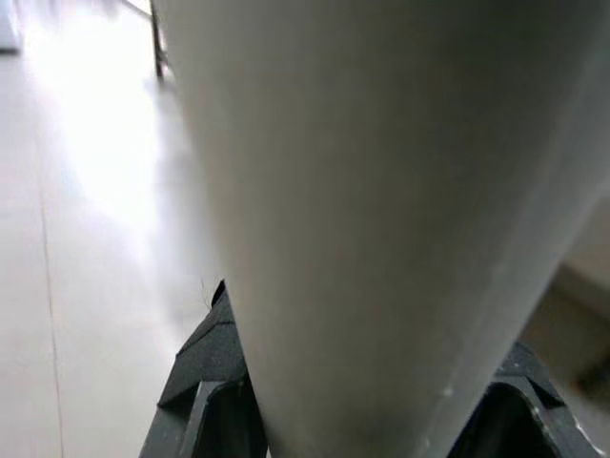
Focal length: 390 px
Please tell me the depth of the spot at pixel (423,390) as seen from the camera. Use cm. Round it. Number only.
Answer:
6
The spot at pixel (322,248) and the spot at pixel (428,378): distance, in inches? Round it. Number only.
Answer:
1
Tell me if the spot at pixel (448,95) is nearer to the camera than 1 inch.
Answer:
nope
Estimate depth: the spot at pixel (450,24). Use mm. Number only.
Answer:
43
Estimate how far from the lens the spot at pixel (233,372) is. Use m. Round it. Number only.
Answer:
0.07
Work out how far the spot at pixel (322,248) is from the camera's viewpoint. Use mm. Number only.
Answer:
51
